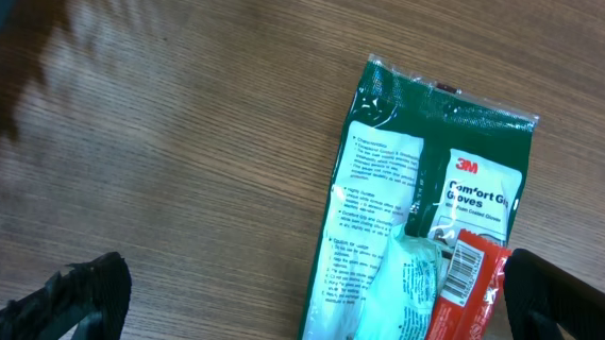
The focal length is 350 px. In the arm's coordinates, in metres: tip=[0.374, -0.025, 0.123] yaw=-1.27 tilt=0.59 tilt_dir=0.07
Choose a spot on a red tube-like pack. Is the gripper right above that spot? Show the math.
Red tube-like pack: at (474, 285)
Going straight down, the gripper lands at: (293, 224)
Error right in the image: about 0.095 m
Error up in the image: about -0.027 m
Image right, in the arm's axes = (cos(yaw), sin(yaw)) = (cos(-1.27), sin(-1.27)) = (0.296, -0.955)
Image up, in the arm's axes = (-sin(yaw), cos(yaw)) = (0.955, 0.296)
Move = error right * image right + error up * image up = 0.095 * (0.296, -0.955) + (-0.027) * (0.955, 0.296) = (0.002, -0.099) m
Target = tip + move = (0.374, -0.025) + (0.002, -0.099) = (0.376, -0.124) m
Distance to move = sqrt(0.002^2 + (-0.099)^2) = 0.099 m
Lined up (within 0.02 m)? 0.099 >= 0.02, so no
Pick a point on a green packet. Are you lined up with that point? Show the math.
Green packet: at (429, 173)
Going straight down, the gripper lands at: (293, 224)
Error right in the image: about 0.087 m
Error up in the image: about 0.035 m
Image right, in the arm's axes = (cos(yaw), sin(yaw)) = (cos(-1.27), sin(-1.27)) = (0.296, -0.955)
Image up, in the arm's axes = (-sin(yaw), cos(yaw)) = (0.955, 0.296)
Move = error right * image right + error up * image up = 0.087 * (0.296, -0.955) + 0.035 * (0.955, 0.296) = (0.059, -0.073) m
Target = tip + move = (0.374, -0.025) + (0.059, -0.073) = (0.433, -0.098) m
Distance to move = sqrt(0.059^2 + (-0.073)^2) = 0.094 m
Lined up (within 0.02 m)? 0.094 >= 0.02, so no
